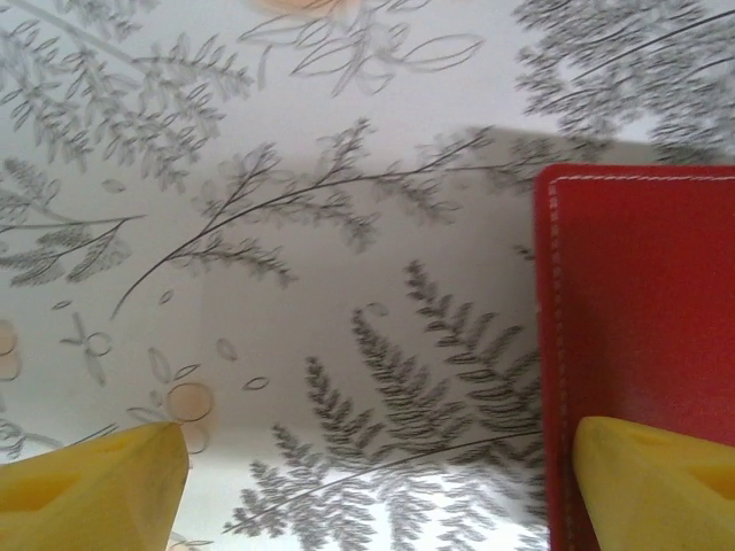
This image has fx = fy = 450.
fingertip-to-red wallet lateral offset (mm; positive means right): +64
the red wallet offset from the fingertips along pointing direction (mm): 35
